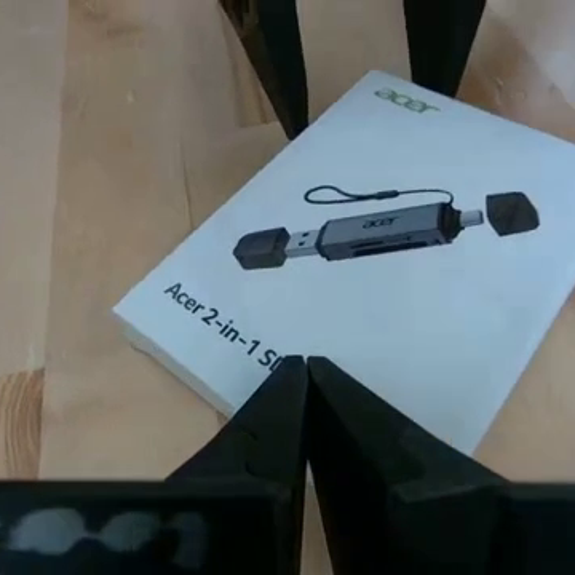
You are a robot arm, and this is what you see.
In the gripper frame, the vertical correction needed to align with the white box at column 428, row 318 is 1 centimetre up.
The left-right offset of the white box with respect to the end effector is 3 centimetres to the right.
